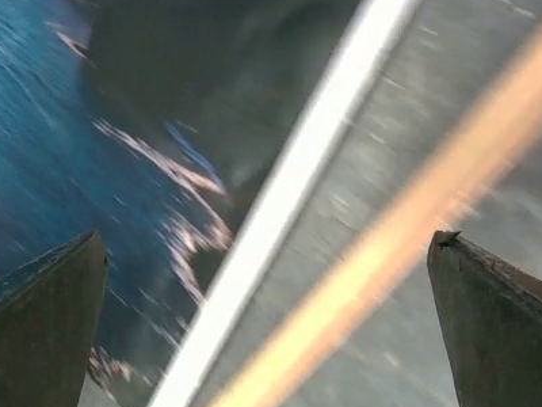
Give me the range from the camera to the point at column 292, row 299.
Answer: Approximately 10.8 inches.
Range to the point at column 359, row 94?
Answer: Approximately 9.3 inches.
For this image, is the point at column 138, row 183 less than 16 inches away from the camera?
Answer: Yes.
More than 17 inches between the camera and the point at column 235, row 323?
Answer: No.
